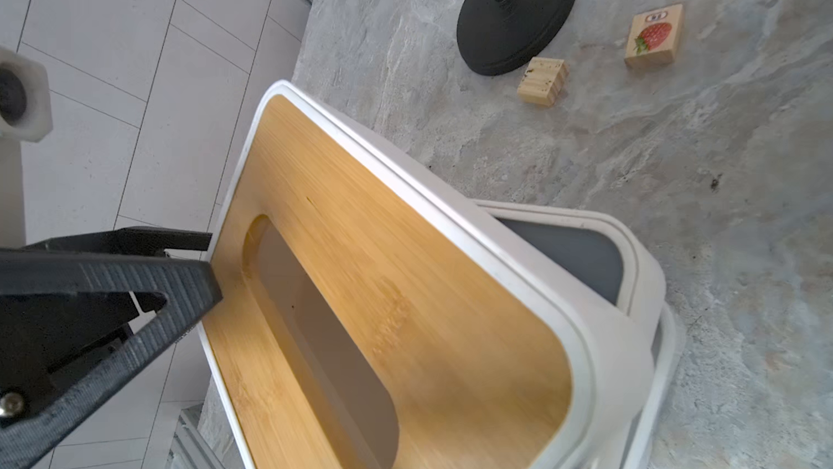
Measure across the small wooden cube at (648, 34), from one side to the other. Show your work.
Real size ≈ 3.2 cm
Opposite edges: (630, 31), (678, 39)
Size in the image = √((678 − 630)² + (39 − 31)²) = 49 px
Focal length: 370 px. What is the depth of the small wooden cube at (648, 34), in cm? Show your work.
Depth = focal length × real size / size in the image = 370 × 3.2 / 49 = 24.2 cm
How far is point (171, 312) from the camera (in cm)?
12.9
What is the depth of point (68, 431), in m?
0.130
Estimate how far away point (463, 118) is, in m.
0.377
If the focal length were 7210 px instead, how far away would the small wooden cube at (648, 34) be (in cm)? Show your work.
Depth = focal length × real size / size in the image = 7210 × 3.2 / 49 = 470.9 cm
